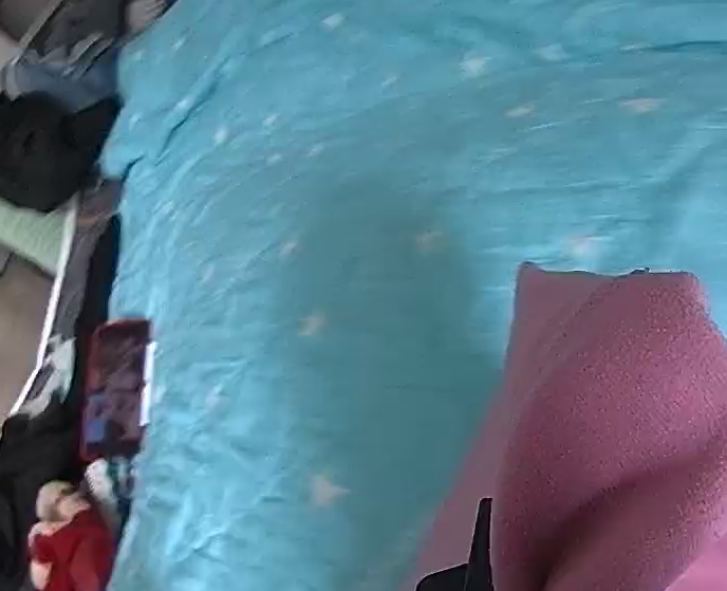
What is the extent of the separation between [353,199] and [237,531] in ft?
0.716

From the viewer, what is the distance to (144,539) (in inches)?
17.03

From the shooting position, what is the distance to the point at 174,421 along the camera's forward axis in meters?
0.466

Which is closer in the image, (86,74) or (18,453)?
(18,453)

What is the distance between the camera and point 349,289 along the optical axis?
1.238 ft

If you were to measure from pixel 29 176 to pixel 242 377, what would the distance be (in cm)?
86.6

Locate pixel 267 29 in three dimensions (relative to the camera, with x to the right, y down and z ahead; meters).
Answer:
(-0.134, -0.327, 0.761)

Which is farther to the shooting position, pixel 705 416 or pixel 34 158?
pixel 34 158

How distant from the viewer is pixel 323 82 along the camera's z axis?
65.0 cm

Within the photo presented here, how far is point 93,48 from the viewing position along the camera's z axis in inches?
40.84

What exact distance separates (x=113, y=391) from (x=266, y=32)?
17.79 inches

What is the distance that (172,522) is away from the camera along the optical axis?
401 mm

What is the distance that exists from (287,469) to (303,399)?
4.0 cm

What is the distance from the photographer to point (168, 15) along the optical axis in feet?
3.162

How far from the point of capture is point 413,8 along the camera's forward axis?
0.569 meters

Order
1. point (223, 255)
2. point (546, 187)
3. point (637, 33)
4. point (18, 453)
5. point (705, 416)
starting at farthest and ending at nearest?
point (18, 453), point (223, 255), point (637, 33), point (546, 187), point (705, 416)

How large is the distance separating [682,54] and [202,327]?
0.394 metres

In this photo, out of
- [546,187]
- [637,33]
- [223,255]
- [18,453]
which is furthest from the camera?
[18,453]

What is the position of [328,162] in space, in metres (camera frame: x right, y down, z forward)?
(-0.031, -0.104, 0.506)

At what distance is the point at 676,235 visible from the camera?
250 mm

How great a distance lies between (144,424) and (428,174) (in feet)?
1.292

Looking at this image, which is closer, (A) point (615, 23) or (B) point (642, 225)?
(B) point (642, 225)

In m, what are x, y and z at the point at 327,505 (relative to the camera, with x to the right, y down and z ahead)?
(-0.021, 0.102, 0.309)
